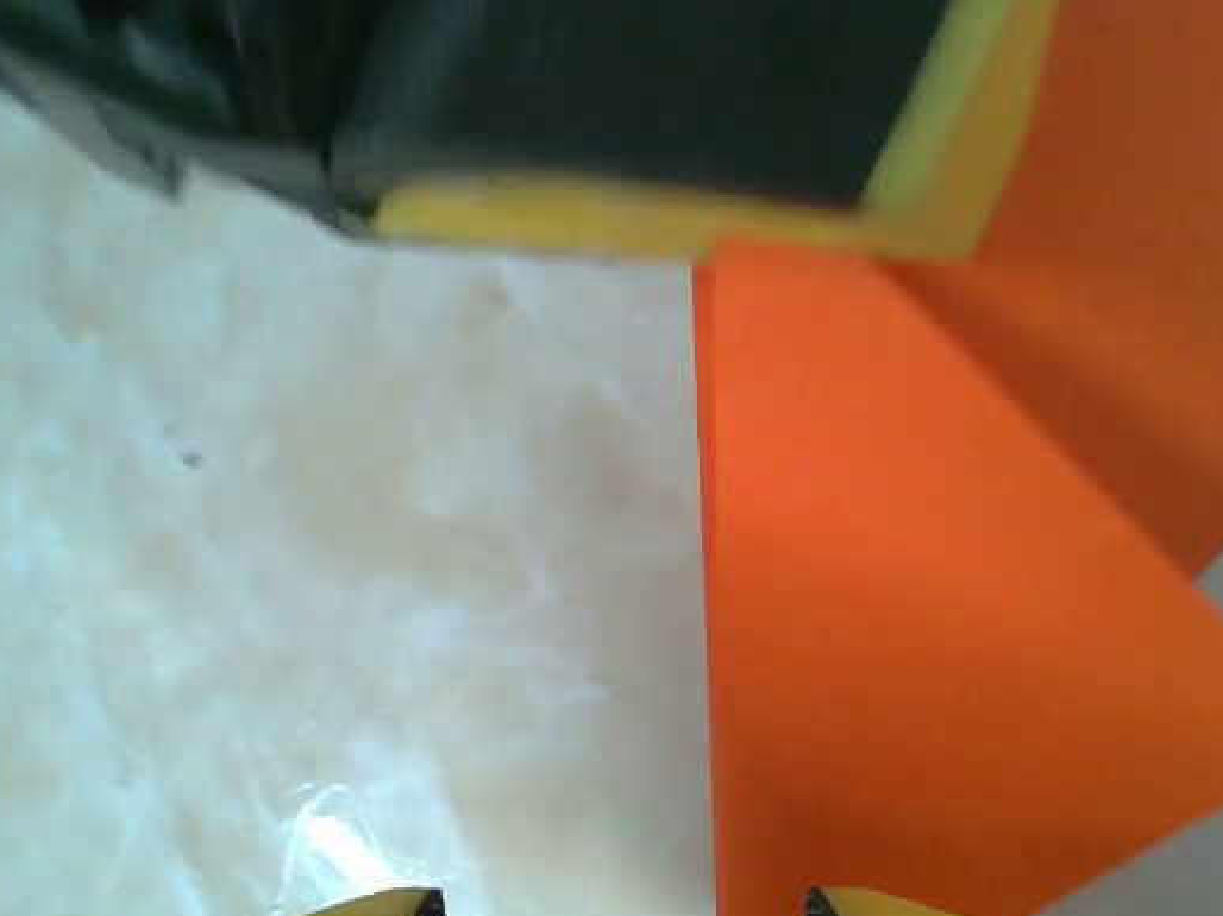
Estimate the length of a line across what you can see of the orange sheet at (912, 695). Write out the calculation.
Real span ~ 11.3 cm
Edges: (698, 306), (1031, 910)
Apparent span = sqrt((1031 - 698)**2 + (910 - 306)**2) = 690 px
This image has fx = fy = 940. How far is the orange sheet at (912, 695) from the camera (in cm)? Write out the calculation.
Distance = focal length * real span / apparent span = 940 * 11.3 / 690 = 15.4 cm
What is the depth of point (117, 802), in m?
0.186
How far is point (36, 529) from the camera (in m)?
0.206
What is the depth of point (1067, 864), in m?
0.137
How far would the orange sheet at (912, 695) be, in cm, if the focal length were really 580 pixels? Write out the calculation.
Distance = focal length * real span / apparent span = 580 * 11.3 / 690 = 9.5 cm
